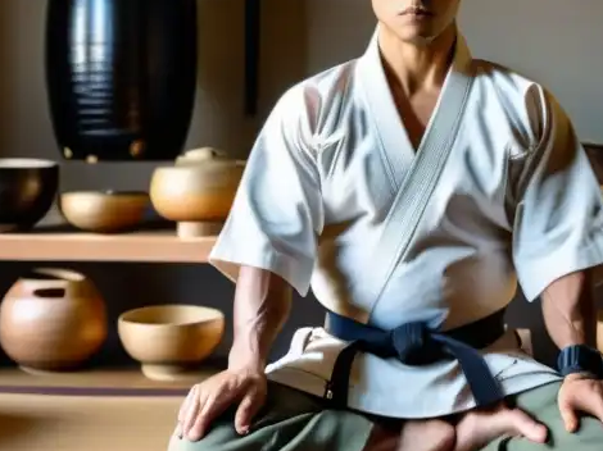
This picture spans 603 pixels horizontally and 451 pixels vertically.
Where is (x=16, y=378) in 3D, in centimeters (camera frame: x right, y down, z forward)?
(-86, 46, 387)

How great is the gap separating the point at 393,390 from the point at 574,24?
2471 millimetres

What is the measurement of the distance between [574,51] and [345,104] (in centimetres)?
225

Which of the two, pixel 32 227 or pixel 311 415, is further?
pixel 32 227

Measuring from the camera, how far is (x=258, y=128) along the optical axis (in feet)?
15.2

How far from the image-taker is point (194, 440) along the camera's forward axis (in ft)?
7.59

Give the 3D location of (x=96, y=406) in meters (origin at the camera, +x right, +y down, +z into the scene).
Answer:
(-0.55, 0.49, 3.42)

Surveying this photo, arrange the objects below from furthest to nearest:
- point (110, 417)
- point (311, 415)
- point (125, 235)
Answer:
point (125, 235) > point (110, 417) > point (311, 415)

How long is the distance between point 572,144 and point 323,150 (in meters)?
0.53

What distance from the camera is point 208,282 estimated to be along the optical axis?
15.2ft

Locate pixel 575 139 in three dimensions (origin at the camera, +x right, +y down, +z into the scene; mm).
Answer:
(580, -183, 2578)

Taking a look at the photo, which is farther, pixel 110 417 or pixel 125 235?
pixel 125 235

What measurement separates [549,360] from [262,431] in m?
2.13

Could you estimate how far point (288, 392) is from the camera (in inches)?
95.7

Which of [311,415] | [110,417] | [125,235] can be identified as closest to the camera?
[311,415]

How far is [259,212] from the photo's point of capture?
8.30 ft

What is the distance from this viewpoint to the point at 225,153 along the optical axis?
4573 millimetres

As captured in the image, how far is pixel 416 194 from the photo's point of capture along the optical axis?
8.08ft

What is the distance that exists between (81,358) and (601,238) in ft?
6.32

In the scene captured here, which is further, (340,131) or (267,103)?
(267,103)

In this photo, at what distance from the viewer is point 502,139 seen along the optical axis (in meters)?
2.49

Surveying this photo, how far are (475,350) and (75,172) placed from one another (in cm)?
265

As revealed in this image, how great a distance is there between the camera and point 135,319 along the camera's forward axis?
3849 mm
